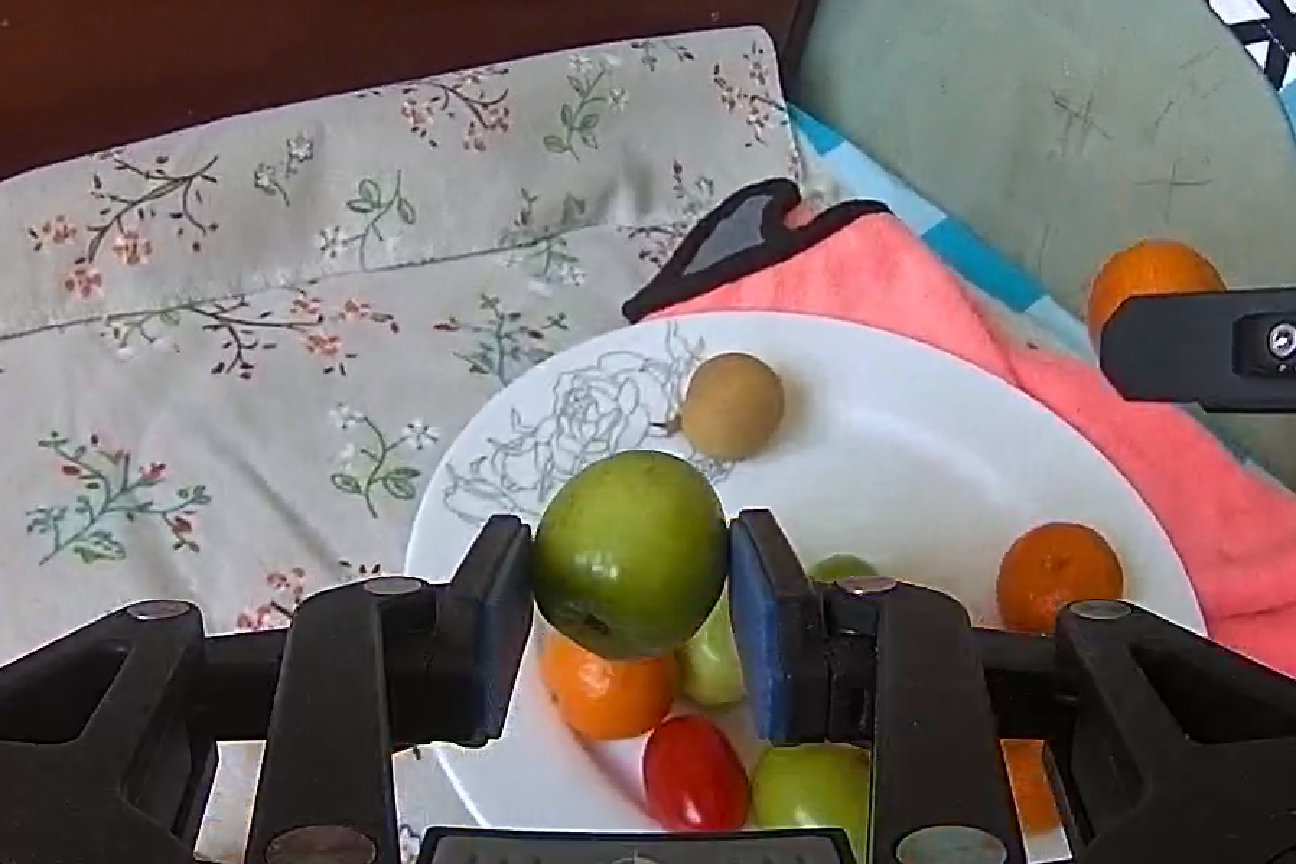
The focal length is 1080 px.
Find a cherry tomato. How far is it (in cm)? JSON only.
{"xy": [693, 773], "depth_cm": 19.7}
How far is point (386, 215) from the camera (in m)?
0.34
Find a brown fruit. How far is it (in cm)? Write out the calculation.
Position in the image: (733, 403)
Edges: (687, 387), (778, 432)
Apparent size = sqrt((778 - 687)^2 + (432 - 387)^2) = 102 px
Real size ≈ 2.7 cm
Depth = focal length * real size / apparent size = 1080 * 2.7 / 102 = 28.6 cm
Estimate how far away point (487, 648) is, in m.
0.11
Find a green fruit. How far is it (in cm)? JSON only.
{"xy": [628, 554], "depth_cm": 14.0}
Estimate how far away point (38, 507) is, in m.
0.23
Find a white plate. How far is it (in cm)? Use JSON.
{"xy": [943, 439], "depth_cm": 30.2}
